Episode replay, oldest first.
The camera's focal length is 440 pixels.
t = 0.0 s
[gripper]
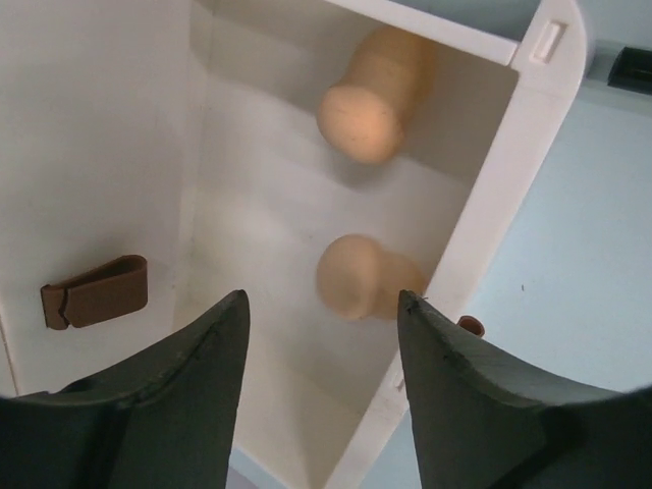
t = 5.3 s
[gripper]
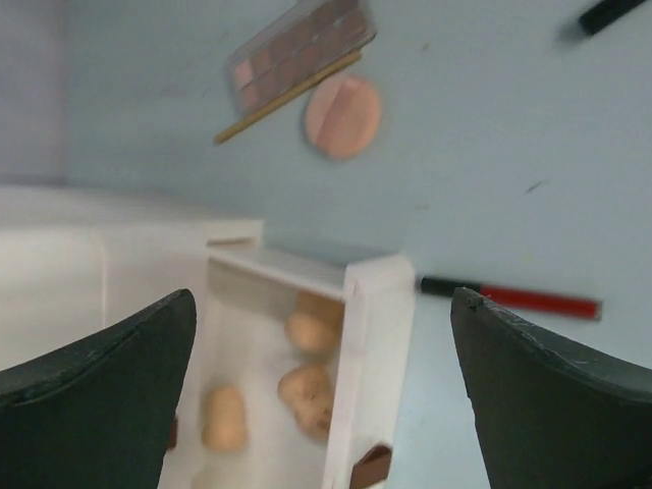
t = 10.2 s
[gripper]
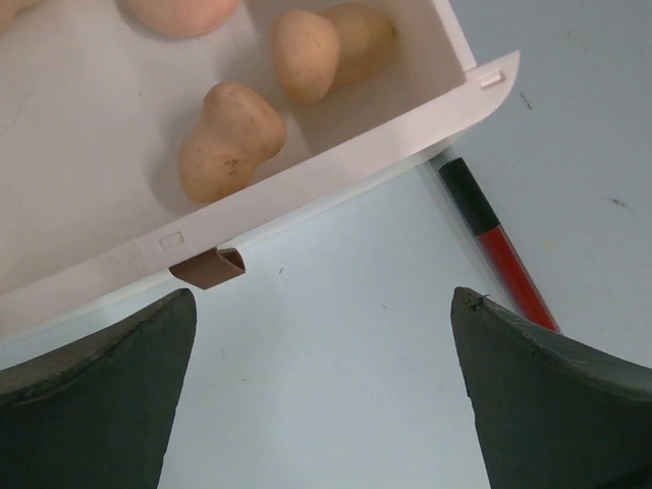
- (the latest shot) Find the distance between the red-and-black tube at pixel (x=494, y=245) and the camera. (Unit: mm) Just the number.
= 214
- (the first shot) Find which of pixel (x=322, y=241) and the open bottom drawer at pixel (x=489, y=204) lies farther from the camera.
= pixel (x=322, y=241)
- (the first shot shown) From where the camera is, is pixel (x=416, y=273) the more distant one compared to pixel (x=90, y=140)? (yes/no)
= yes
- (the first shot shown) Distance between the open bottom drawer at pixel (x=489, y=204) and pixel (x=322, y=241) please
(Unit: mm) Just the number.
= 138
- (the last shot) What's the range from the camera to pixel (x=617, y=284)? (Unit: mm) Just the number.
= 223
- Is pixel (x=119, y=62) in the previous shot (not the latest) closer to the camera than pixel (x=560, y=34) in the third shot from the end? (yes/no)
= no
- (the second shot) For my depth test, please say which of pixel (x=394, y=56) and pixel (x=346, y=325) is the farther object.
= pixel (x=394, y=56)
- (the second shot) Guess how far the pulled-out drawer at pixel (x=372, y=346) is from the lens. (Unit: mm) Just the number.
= 257
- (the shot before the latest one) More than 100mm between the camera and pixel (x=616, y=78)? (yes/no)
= yes
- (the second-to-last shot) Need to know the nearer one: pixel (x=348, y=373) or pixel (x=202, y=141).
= pixel (x=348, y=373)
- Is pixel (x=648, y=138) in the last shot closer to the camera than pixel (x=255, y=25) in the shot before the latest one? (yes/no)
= yes
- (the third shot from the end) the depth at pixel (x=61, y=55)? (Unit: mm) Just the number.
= 122
